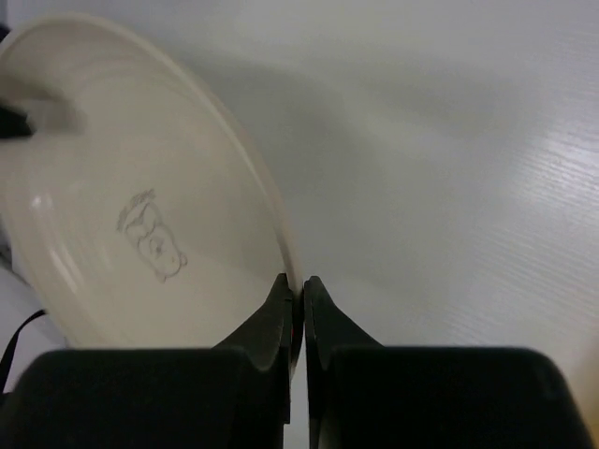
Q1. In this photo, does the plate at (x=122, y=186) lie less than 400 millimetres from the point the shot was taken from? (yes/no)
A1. yes

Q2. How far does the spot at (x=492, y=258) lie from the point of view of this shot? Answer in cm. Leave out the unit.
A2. 25.1

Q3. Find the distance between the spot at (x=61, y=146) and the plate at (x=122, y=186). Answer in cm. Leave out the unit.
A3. 4.2

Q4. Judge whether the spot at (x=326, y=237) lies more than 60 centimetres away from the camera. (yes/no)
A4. no

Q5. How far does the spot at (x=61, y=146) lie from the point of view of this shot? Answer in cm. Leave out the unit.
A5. 19.0

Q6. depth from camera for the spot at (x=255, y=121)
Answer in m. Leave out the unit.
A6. 0.313

